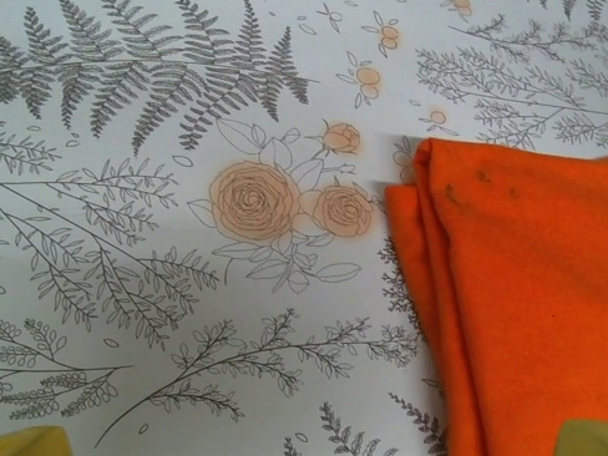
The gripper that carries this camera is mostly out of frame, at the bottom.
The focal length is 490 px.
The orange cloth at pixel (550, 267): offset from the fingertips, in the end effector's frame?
Right: 10.8 centimeters, then down: 2.2 centimeters, then forward: 12.5 centimeters.
